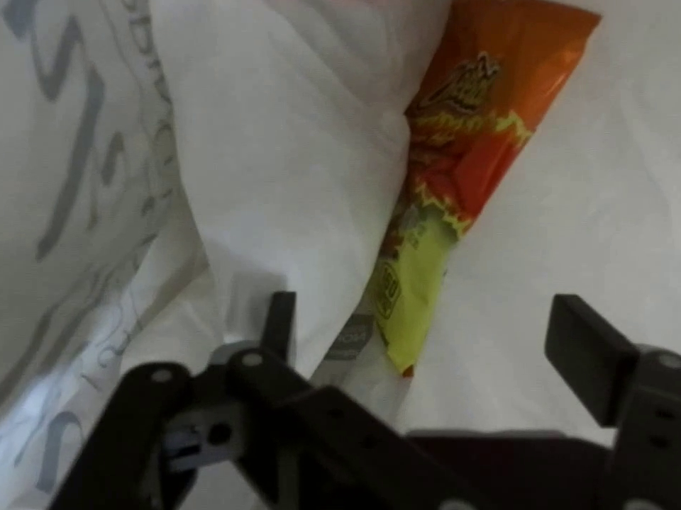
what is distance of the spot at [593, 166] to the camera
about 18.7 cm
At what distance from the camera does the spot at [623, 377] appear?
about 12.6 cm
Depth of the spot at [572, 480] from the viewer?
about 8.5 cm
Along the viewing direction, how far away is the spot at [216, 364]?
about 12.2 cm
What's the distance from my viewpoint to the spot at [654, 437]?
about 8.7 cm
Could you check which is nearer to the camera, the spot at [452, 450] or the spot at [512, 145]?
the spot at [452, 450]
